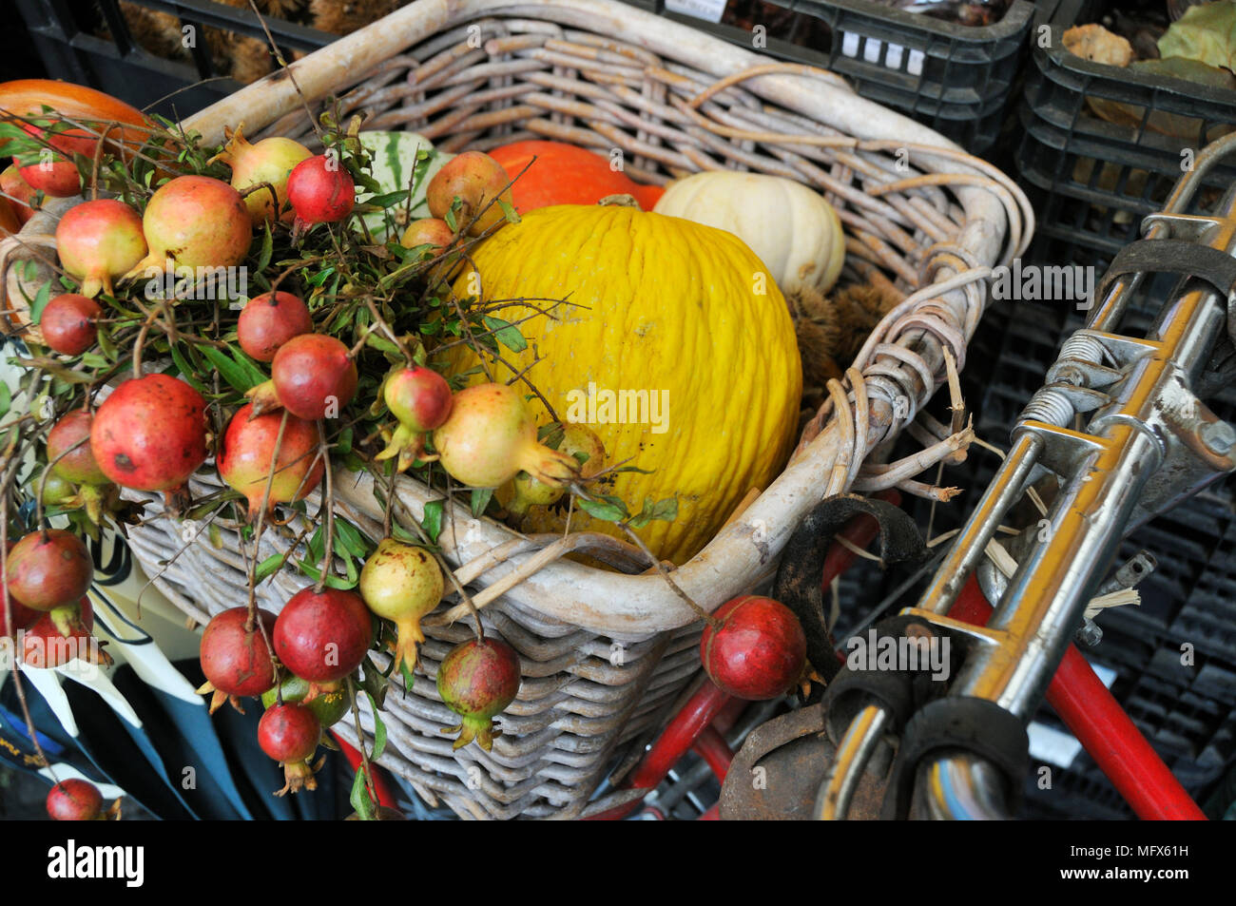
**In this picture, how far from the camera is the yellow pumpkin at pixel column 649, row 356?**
around 0.764 m

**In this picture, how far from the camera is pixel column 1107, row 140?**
around 0.884 m

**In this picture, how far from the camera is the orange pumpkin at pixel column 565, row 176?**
around 0.979 m

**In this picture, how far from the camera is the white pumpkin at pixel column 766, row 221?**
around 0.927 m

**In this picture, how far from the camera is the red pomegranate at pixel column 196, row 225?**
around 0.646 m

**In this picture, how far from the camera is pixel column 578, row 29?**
around 1.051 m

